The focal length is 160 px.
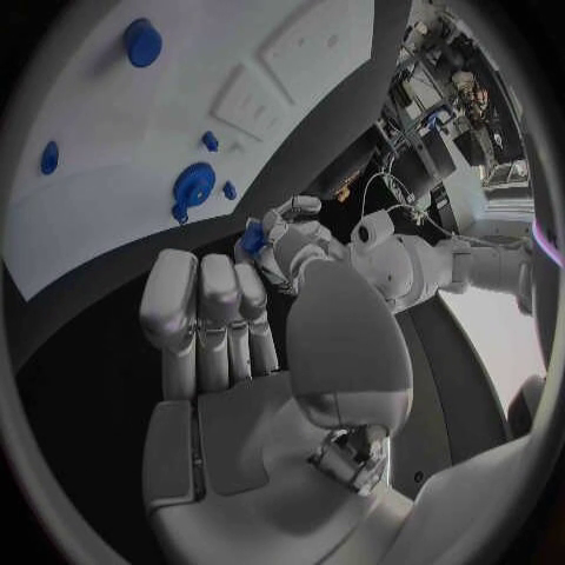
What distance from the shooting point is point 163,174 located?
0.13 meters

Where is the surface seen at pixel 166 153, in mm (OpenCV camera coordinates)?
(-111, -103, 116)

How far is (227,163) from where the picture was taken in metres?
0.20

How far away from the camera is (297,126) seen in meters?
0.23

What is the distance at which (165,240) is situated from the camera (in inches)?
9.53

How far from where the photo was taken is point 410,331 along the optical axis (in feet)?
5.24

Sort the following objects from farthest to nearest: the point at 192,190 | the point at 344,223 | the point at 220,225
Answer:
the point at 344,223
the point at 220,225
the point at 192,190

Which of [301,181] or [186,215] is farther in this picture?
[301,181]

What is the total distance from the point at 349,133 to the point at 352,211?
91.77 inches

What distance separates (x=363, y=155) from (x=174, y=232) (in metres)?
1.38

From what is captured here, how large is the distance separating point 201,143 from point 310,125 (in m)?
0.23

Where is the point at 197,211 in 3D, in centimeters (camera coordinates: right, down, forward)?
(-13.7, -9.8, 24.2)

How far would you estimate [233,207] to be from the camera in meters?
0.33

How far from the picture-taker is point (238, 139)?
175 mm

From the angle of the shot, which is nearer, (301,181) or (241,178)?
(241,178)

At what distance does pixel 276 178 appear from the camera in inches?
14.92

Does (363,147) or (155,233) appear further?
(363,147)

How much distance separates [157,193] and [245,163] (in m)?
0.14

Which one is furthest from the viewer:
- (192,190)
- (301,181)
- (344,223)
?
(344,223)

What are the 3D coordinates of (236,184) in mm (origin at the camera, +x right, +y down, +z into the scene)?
(-76, -143, 264)

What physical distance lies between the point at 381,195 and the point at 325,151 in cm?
231.8

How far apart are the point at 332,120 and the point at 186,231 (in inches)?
14.70

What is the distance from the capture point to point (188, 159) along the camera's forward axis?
14.5 cm
